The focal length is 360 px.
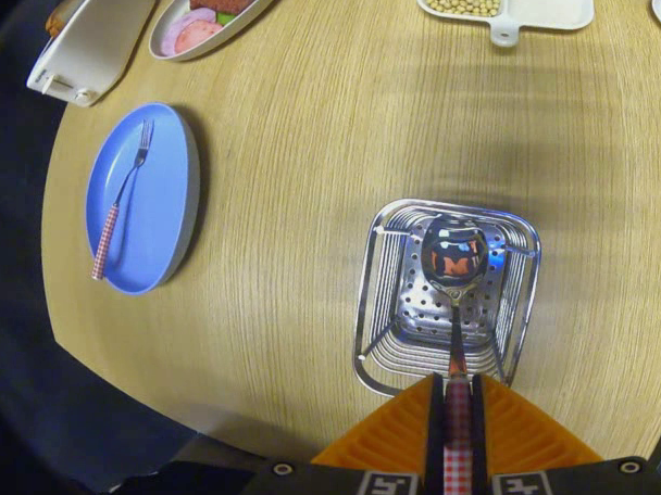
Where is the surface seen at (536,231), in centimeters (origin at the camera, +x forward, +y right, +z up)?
(20.5, 13.3, 1.2)

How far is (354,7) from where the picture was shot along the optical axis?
0.875ft

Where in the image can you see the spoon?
[457,308]

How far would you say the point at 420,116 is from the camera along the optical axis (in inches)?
9.56

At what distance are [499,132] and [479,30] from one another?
0.368 ft

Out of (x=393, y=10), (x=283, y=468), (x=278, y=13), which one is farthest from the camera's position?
(x=278, y=13)

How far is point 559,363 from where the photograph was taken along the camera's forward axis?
0.20 metres

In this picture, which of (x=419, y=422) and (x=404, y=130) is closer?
(x=419, y=422)

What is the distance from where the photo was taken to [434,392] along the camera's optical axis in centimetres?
12.2

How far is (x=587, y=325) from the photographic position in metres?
0.20

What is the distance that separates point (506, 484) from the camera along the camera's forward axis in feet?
0.18

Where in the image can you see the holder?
(386, 308)

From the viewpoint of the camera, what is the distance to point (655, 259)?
6.87 inches

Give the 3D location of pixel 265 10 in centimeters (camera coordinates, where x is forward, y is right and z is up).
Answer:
(30.6, -10.3, 28.7)

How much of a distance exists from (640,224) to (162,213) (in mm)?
420

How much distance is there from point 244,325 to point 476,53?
324 millimetres

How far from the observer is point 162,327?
35.7 centimetres

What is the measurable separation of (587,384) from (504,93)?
265mm

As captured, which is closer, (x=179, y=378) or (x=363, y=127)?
(x=363, y=127)
